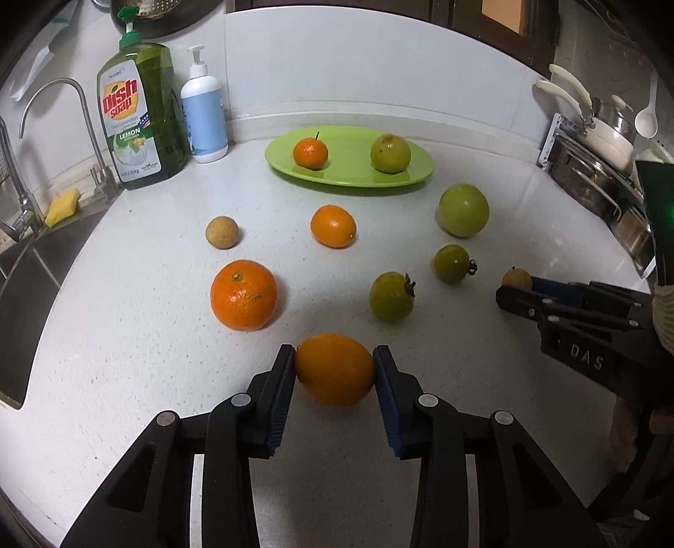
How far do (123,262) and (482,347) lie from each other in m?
0.308

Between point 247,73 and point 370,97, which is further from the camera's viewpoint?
point 370,97

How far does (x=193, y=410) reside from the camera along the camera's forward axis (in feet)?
0.381

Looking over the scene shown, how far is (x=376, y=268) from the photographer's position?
0.624 feet

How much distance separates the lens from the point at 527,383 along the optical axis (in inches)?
5.09

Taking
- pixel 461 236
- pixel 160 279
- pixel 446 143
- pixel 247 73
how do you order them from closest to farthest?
1. pixel 160 279
2. pixel 461 236
3. pixel 247 73
4. pixel 446 143

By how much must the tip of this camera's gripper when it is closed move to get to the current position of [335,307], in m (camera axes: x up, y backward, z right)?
(0.021, -0.036, 0.001)

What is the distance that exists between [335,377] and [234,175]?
0.286 meters

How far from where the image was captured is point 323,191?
0.857 feet

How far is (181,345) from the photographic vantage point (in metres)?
0.141

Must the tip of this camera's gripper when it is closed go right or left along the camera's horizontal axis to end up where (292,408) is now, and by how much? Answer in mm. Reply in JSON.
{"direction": "left", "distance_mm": 21}

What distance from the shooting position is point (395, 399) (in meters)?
0.077

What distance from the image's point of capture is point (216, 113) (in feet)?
0.894

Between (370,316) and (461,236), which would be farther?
(461,236)

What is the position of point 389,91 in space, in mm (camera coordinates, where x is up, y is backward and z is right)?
(343, -353, 97)

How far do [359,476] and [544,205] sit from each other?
45.5 cm

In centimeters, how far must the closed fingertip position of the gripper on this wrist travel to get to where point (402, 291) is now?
5.3

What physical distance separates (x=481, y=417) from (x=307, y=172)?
26.9 cm

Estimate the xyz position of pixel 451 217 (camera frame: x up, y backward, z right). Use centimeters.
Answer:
(6.0, -20.2, 10.1)

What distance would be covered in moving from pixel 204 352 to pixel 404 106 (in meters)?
0.487

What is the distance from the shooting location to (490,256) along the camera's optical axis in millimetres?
208

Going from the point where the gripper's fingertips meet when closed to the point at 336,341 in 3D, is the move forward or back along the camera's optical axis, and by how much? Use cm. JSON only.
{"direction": "back", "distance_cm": 2.1}

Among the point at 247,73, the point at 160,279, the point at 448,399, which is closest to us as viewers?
the point at 448,399

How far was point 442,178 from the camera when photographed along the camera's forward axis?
0.308m

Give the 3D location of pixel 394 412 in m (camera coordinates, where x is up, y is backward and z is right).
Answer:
(-0.040, -0.073, 0.019)

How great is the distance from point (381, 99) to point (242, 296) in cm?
43.1

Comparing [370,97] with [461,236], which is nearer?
[461,236]
